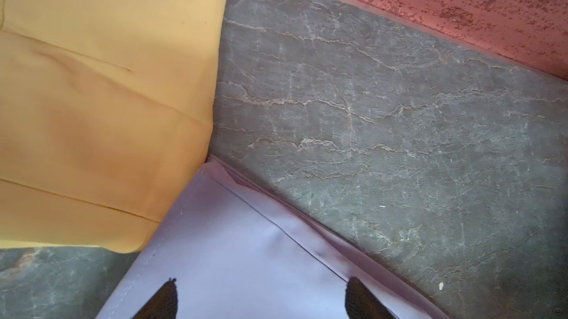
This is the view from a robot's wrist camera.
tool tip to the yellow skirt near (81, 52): 19 centimetres.
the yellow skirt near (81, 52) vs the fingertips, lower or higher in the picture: Higher.
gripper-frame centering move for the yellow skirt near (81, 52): 13 centimetres to the left, 8 centimetres up.
